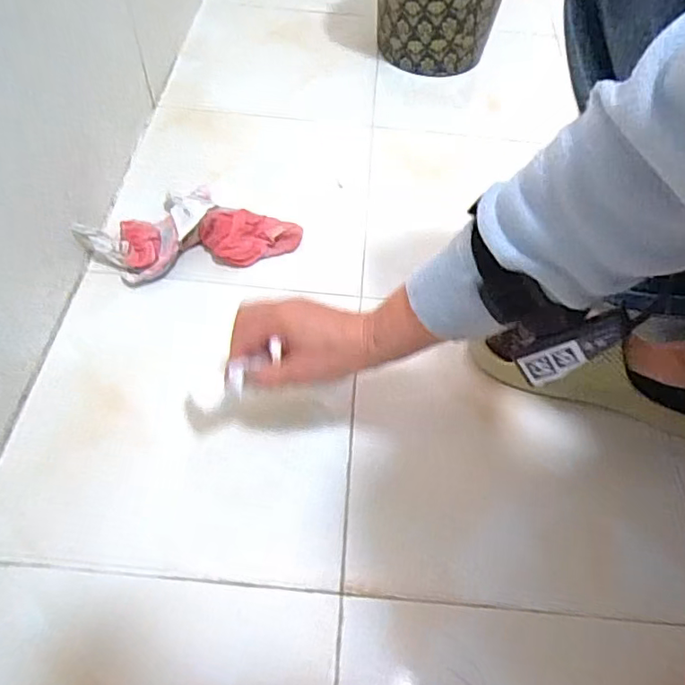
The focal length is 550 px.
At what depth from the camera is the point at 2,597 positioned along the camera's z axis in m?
0.410

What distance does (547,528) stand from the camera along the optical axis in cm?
47.9

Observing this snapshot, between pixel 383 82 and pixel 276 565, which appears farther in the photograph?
pixel 383 82

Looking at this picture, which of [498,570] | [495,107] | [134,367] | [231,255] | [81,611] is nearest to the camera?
[81,611]

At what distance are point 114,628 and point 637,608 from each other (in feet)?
1.322

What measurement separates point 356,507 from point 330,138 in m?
0.503

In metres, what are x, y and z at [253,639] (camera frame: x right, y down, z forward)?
(-0.067, 0.222, 0.409)

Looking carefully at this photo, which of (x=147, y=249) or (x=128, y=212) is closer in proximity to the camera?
(x=147, y=249)

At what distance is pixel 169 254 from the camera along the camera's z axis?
0.579 meters

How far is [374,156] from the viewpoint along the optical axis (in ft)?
2.424

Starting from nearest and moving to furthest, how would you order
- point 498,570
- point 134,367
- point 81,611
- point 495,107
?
point 81,611
point 498,570
point 134,367
point 495,107

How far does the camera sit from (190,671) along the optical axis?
39.6 centimetres

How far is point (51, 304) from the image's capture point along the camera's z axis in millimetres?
552

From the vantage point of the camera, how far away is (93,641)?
400 mm

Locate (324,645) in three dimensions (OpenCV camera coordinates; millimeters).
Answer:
(-14, 227, 410)

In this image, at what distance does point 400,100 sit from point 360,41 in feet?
0.534

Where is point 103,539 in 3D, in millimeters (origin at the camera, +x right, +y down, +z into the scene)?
(-191, 157, 438)

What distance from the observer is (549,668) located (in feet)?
1.324

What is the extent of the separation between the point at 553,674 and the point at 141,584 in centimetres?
31.6

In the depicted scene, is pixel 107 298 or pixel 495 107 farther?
pixel 495 107

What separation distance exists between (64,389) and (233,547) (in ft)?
0.728

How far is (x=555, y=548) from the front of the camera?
0.467m

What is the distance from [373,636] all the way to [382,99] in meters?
0.698
